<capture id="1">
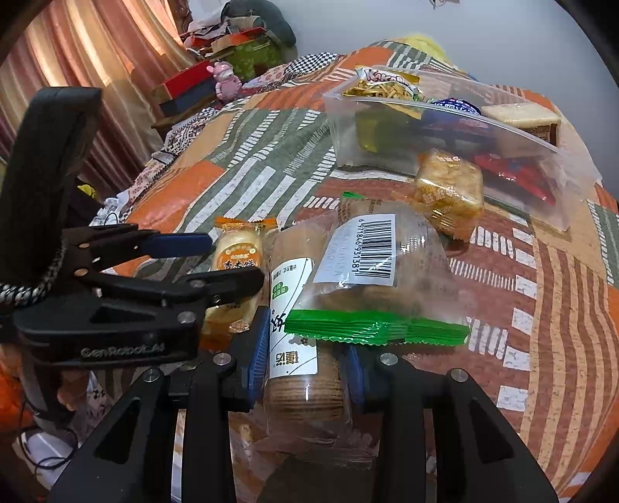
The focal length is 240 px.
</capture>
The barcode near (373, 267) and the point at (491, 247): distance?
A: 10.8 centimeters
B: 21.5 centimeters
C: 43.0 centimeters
A
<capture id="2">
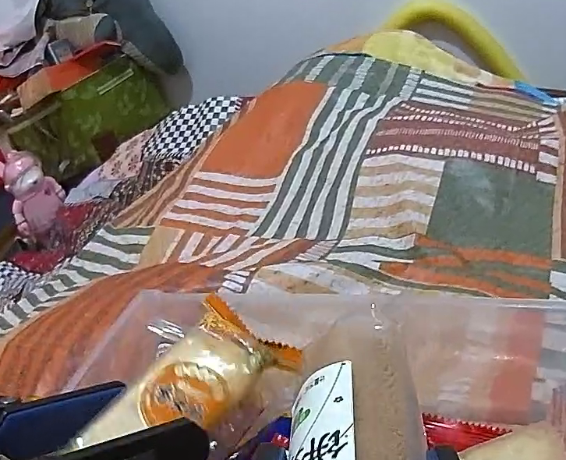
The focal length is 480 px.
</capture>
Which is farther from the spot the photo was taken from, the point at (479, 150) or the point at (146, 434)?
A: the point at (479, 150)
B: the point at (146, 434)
A
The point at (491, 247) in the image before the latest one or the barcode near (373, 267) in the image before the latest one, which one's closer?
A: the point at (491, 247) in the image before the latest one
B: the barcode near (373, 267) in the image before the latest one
B
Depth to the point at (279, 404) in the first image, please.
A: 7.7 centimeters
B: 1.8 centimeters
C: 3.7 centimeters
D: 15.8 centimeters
A
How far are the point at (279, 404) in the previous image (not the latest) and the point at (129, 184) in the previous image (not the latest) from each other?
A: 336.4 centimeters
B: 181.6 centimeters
B
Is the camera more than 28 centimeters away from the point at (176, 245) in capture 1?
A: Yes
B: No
B
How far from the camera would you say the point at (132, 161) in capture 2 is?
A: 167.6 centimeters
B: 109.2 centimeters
B
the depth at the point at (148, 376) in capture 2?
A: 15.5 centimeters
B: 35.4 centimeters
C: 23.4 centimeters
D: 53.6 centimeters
A
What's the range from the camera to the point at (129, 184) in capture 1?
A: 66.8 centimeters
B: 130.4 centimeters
B
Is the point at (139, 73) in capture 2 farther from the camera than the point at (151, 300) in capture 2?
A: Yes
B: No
A
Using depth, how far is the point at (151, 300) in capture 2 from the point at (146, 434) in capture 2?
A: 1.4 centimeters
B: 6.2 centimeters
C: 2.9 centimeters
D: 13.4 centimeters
D
